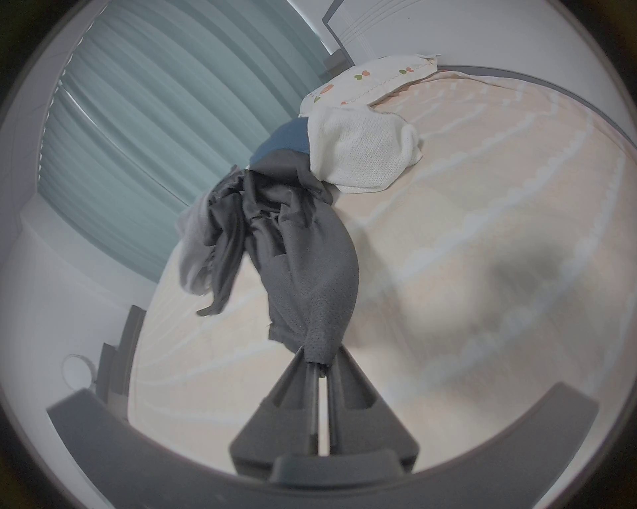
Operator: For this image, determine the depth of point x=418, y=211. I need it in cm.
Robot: about 14.3 cm
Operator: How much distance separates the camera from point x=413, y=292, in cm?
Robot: about 11.4 cm
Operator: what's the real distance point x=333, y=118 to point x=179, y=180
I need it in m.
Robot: about 1.646 m
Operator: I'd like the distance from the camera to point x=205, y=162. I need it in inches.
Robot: about 44.2 in
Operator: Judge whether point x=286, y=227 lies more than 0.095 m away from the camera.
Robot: yes
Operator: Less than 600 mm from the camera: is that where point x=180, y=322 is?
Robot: yes
